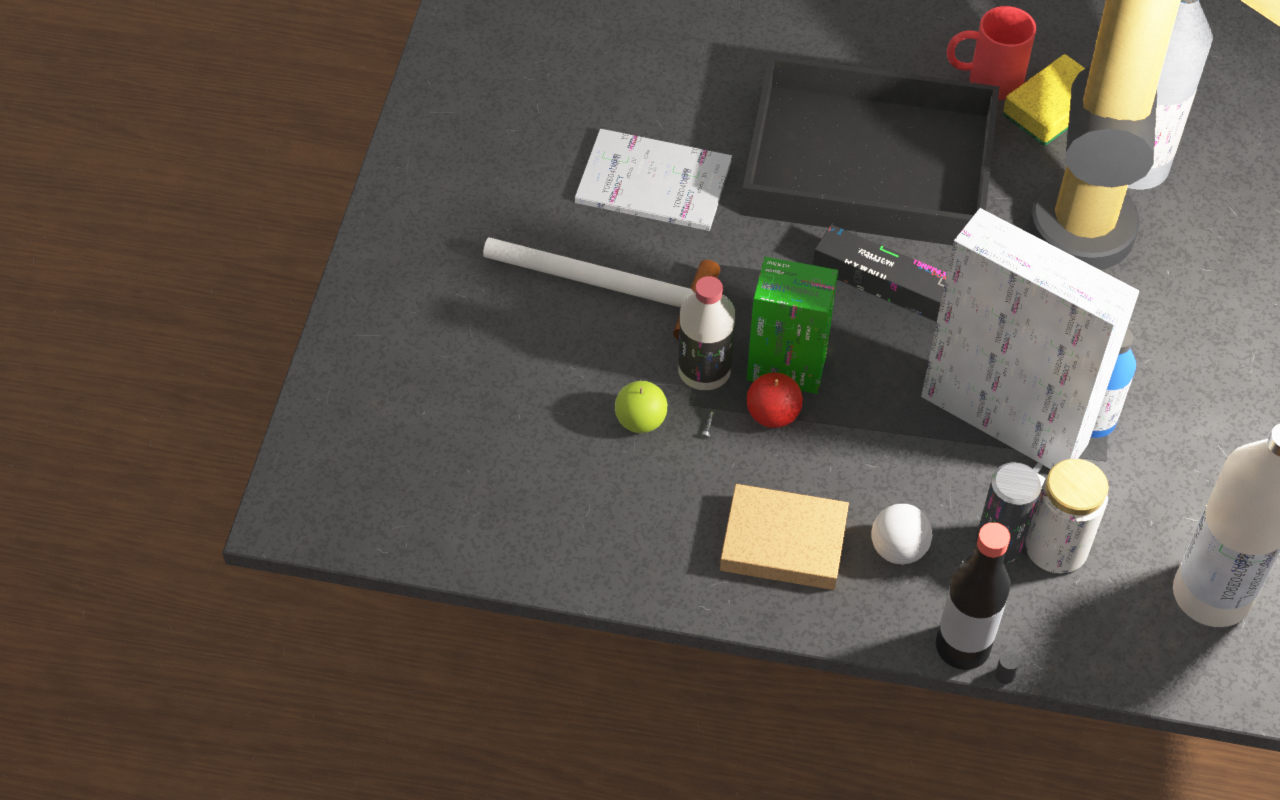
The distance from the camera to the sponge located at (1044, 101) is 2.67 meters.
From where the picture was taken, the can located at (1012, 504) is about 2.21 meters away.
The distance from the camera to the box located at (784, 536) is 2.30 meters.
